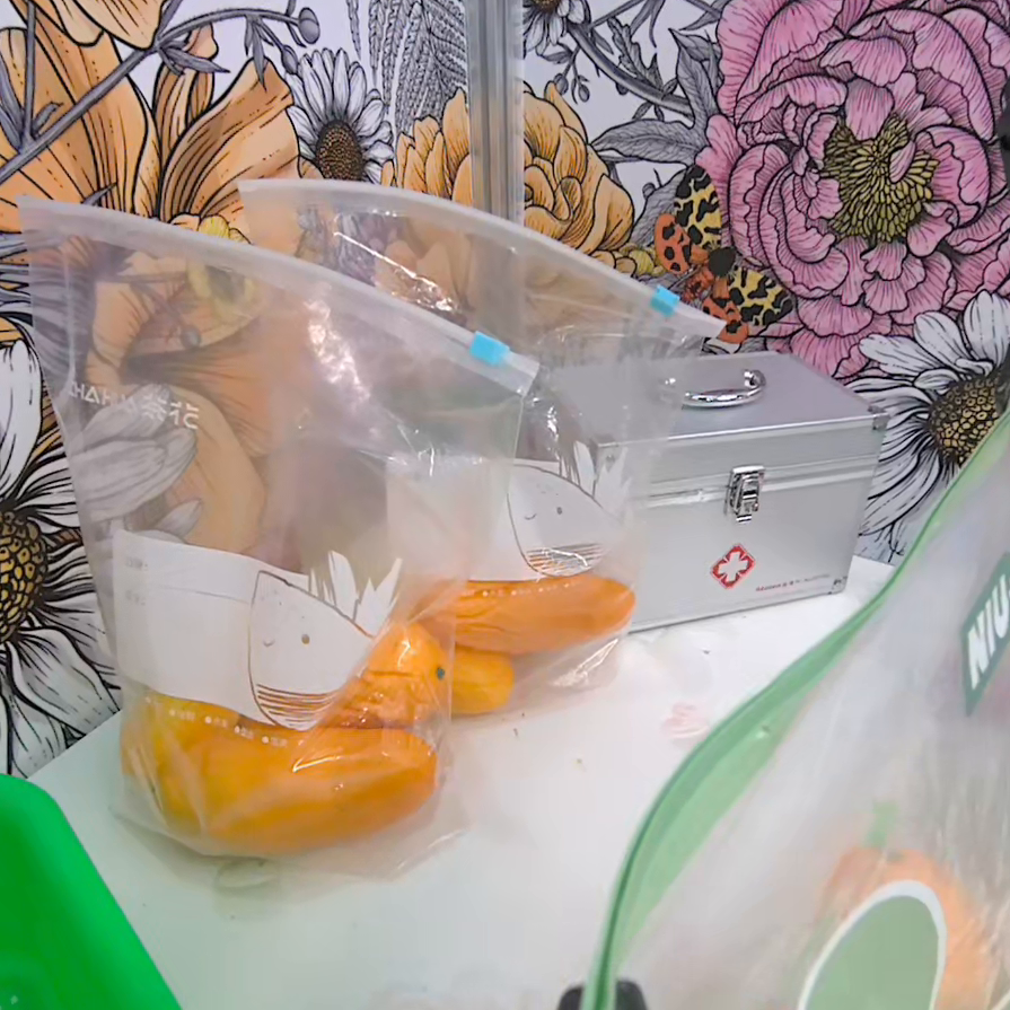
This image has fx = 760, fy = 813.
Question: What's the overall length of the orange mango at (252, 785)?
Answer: 0.170 metres

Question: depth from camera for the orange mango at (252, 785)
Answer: 0.400 metres

